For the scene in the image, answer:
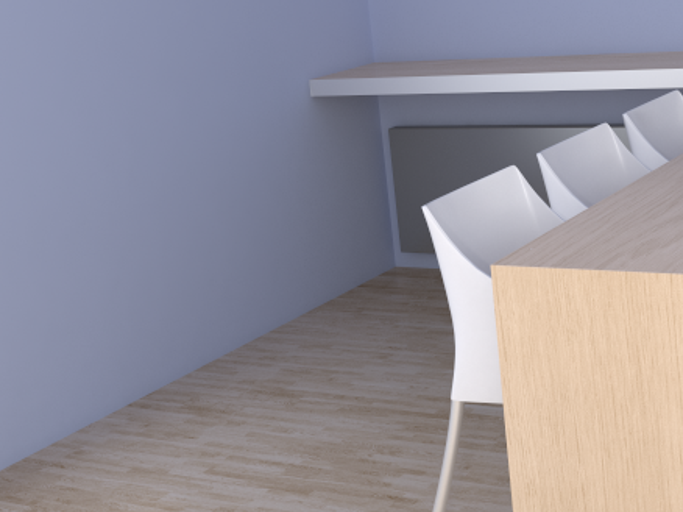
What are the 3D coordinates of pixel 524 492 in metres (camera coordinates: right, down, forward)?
(0.37, 0.47, 2.78)

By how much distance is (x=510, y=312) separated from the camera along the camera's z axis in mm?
2693

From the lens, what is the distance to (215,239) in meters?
4.70

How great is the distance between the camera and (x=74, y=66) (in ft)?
13.5

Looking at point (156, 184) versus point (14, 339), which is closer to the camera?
point (14, 339)

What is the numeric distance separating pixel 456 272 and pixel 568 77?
5.88ft

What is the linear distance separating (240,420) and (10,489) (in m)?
0.68

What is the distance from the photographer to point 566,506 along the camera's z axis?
2737mm

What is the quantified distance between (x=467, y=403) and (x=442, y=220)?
3.57 ft

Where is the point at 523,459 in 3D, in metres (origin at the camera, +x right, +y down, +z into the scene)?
(0.36, 0.40, 2.76)

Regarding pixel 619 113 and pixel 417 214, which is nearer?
pixel 619 113

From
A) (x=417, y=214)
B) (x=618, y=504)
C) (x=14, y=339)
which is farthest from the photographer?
(x=417, y=214)

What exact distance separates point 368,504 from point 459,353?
2.06ft

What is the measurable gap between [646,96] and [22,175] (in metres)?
2.22

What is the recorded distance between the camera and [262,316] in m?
4.93

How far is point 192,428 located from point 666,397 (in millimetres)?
1873

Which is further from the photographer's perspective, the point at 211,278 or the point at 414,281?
the point at 414,281

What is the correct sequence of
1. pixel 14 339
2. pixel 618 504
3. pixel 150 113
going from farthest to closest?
pixel 150 113
pixel 14 339
pixel 618 504

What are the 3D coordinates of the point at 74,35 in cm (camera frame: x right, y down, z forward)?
(-79, -65, 410)

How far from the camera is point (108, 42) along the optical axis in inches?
166

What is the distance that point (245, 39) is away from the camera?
478 cm

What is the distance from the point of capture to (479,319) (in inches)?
115

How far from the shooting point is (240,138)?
4.78 metres
